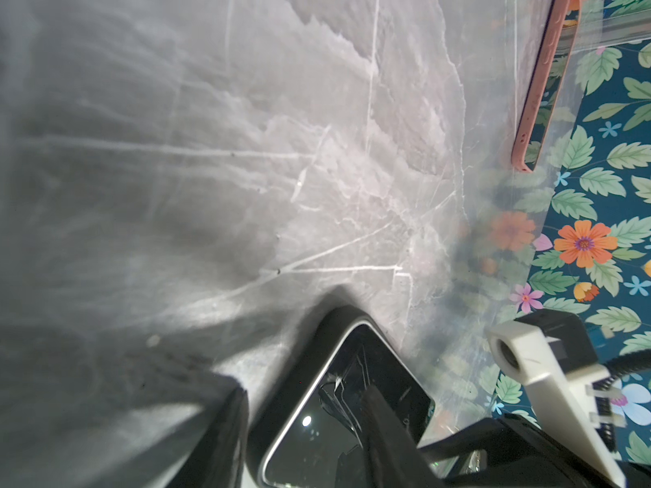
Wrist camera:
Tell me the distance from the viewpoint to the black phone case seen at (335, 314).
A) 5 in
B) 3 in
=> A) 5 in
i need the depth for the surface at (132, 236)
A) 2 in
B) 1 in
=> A) 2 in
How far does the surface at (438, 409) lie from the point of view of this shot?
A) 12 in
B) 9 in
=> A) 12 in
